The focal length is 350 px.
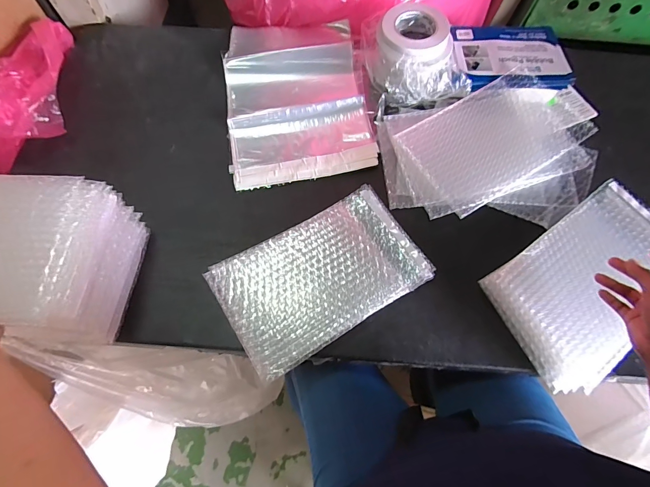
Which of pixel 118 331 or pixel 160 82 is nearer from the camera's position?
pixel 118 331

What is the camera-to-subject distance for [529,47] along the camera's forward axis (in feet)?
2.273

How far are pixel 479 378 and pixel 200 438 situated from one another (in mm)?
941

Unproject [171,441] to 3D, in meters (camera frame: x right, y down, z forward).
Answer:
(-0.473, 0.612, 1.078)

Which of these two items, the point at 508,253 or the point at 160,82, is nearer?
the point at 508,253

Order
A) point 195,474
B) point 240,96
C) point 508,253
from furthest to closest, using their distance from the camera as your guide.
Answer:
1. point 195,474
2. point 240,96
3. point 508,253

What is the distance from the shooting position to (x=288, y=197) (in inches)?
24.36

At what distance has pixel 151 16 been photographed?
100.0cm

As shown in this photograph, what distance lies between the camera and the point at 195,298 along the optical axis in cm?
54.3

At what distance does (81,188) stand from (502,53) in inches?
30.39

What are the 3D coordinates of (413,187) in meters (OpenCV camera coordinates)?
(0.151, -0.094, 0.593)

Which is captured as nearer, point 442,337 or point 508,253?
point 442,337

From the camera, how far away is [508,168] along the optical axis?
595mm

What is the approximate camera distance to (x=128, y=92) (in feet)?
2.304

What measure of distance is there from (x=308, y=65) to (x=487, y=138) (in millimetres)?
389

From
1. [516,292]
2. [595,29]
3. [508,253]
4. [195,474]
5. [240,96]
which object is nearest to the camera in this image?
[516,292]

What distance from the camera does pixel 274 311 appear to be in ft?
1.703

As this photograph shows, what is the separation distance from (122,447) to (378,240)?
101.0 centimetres

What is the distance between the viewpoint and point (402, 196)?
61.2cm

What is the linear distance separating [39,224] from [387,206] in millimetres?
491

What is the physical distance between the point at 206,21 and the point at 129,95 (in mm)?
1090

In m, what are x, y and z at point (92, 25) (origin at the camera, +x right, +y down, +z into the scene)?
(-0.529, -0.497, 0.795)

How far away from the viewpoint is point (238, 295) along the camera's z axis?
52.2 cm
